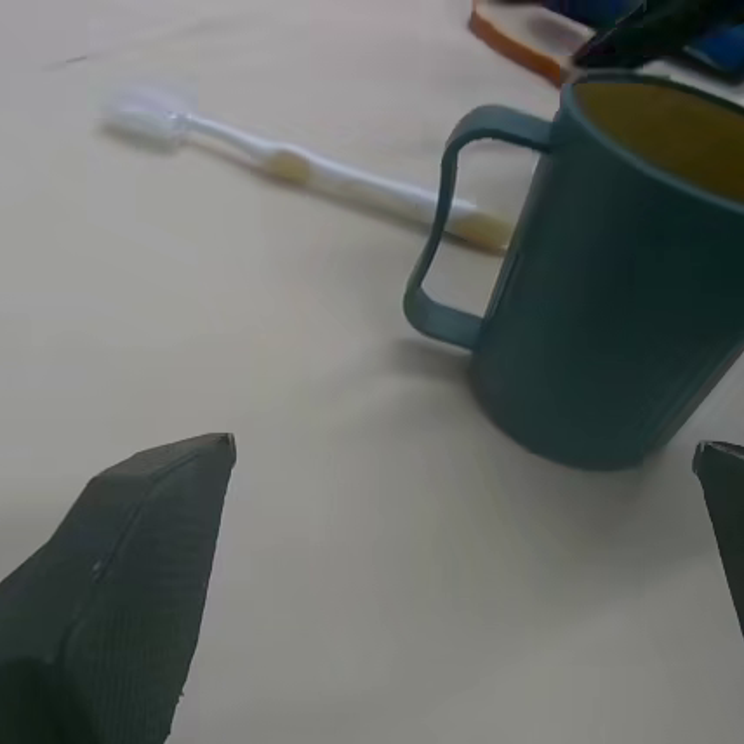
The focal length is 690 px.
the toothbrush vs the mug nearer camera: mug
the mug width estimate (m): 0.098
